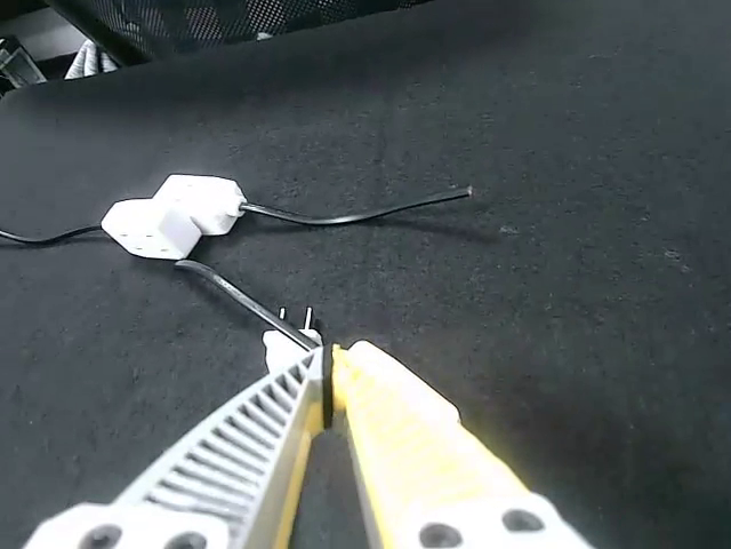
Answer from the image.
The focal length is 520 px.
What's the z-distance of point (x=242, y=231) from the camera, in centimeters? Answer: 28.5 centimeters
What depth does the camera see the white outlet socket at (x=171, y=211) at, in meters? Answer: 0.271 meters
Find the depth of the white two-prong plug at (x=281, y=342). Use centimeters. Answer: 22.0 centimeters
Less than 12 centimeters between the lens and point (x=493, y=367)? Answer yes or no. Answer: No
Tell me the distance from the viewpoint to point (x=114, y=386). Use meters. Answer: 0.243 meters
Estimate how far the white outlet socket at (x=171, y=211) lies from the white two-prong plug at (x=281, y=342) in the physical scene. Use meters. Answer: 0.102 meters
